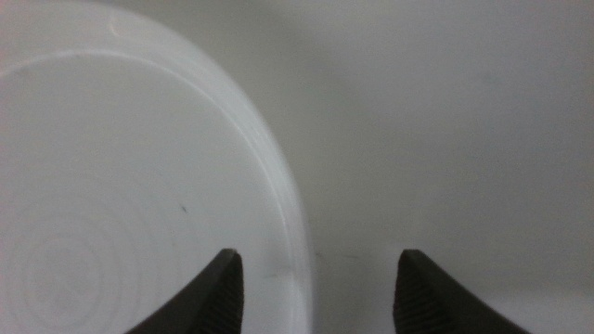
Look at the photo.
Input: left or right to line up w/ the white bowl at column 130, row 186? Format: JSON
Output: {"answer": "left"}
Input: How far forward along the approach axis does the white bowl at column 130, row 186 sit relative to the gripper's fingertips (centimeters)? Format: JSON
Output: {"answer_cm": 4.1}
